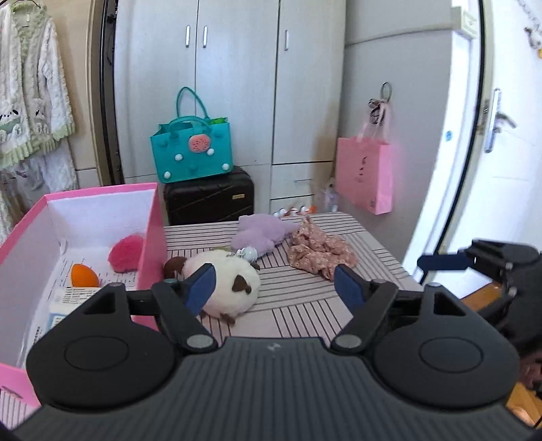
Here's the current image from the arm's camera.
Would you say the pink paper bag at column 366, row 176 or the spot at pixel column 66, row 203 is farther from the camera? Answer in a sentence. Between the pink paper bag at column 366, row 176 and the spot at pixel column 66, row 203, the object deeper in the scene is the pink paper bag at column 366, row 176.
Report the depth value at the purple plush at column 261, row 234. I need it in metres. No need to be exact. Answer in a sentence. From the lens, the purple plush at column 261, row 234 is about 0.38 m away.
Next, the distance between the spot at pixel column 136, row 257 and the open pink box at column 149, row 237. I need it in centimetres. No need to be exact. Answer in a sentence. Between the spot at pixel column 136, row 257 and the open pink box at column 149, row 237, the distance is 11 cm.
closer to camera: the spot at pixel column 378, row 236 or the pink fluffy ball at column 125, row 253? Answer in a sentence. Between the spot at pixel column 378, row 236 and the pink fluffy ball at column 125, row 253, the one closer to the camera is the pink fluffy ball at column 125, row 253.
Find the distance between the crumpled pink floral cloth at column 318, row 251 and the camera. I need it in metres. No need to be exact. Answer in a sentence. The crumpled pink floral cloth at column 318, row 251 is at a depth of 0.36 m.
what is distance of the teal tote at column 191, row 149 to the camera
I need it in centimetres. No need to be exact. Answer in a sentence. Looking through the camera, the teal tote at column 191, row 149 is about 87 cm away.
